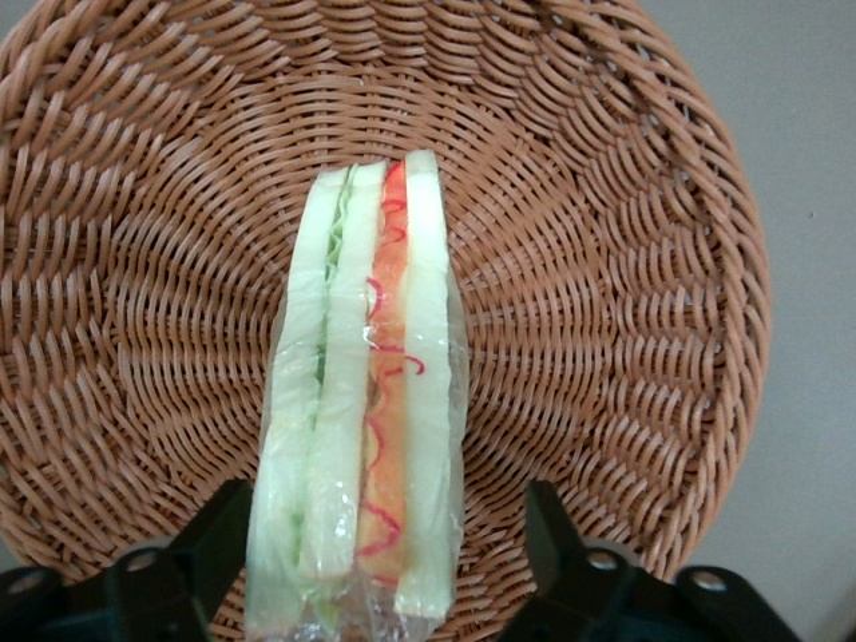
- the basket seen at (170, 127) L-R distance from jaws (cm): left by 9.1
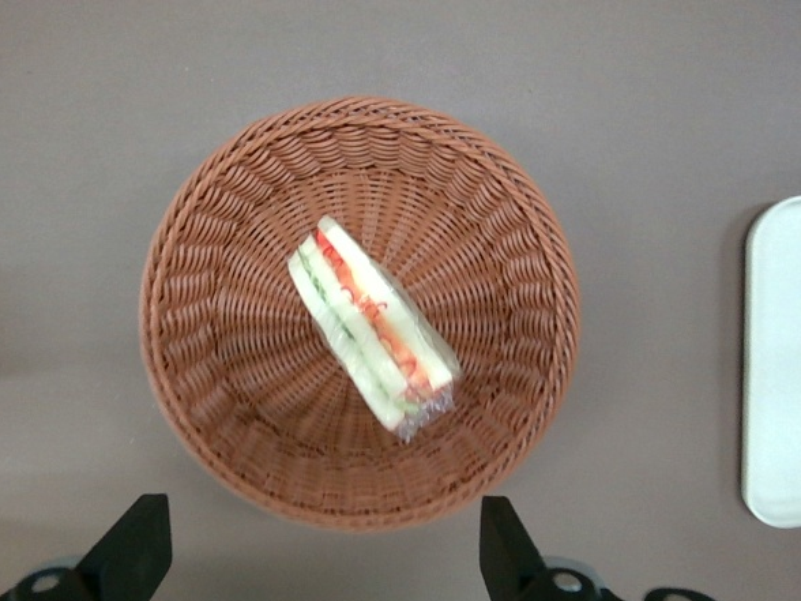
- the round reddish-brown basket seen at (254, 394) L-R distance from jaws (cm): left by 7.5
